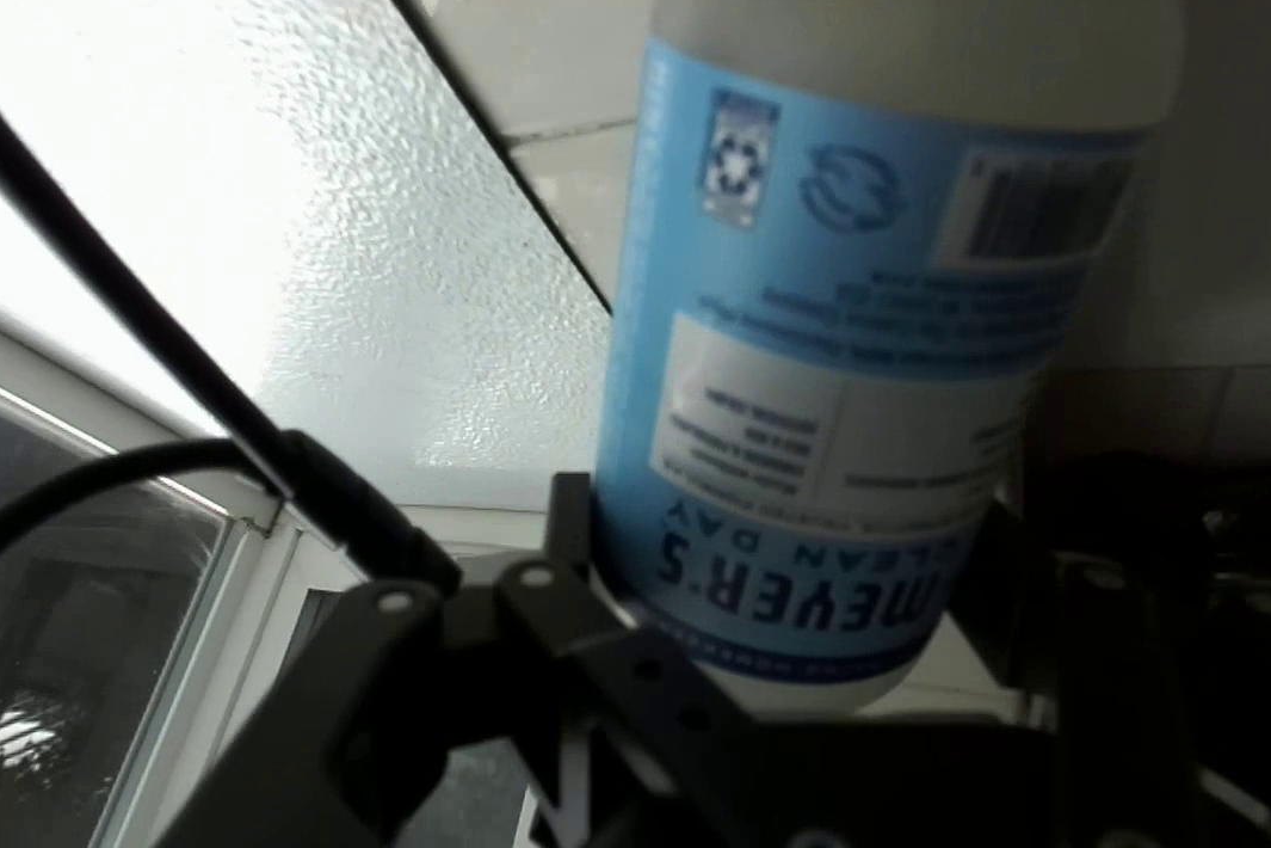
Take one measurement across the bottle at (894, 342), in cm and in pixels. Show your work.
Physical size ≈ 5.8 cm
Edge pixels: (613, 308), (1047, 361)
Size in pixels = sqrt((1047 - 613)^2 + (361 - 308)^2) = 437 px
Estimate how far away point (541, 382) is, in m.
0.336
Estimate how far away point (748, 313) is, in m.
0.108
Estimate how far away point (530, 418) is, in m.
0.367
